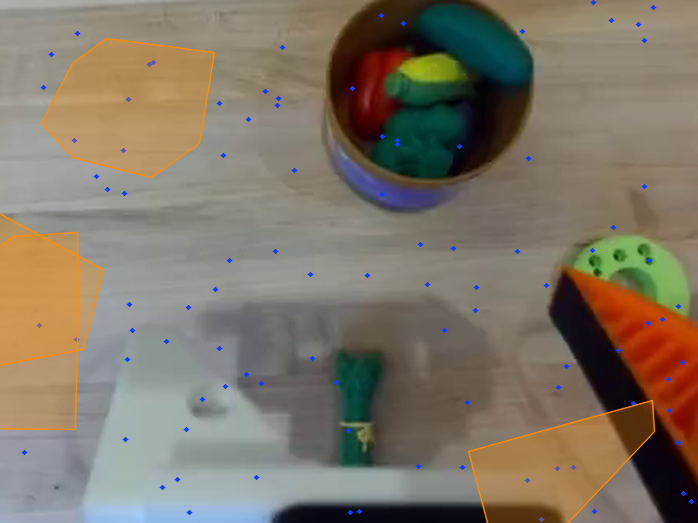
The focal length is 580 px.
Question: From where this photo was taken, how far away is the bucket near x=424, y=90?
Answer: 39.2 cm.

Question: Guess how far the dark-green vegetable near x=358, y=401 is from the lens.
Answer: 42.4 cm.

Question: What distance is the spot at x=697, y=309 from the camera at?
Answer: 48.3 cm.

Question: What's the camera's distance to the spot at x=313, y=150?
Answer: 47.7 cm.

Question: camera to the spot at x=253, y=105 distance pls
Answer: 47.9 cm.

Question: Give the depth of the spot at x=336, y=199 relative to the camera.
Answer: 47.1 cm.

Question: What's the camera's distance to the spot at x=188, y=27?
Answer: 48.6 cm.

